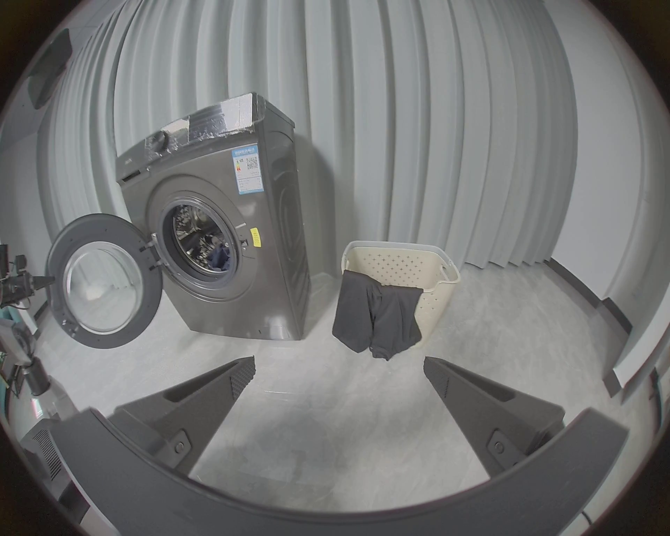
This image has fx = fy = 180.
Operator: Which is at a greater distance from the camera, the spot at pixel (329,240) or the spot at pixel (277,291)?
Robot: spot at pixel (329,240)
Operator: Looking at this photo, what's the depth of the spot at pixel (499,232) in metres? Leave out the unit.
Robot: 1.016
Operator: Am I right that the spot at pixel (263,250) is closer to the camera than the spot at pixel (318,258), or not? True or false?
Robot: True
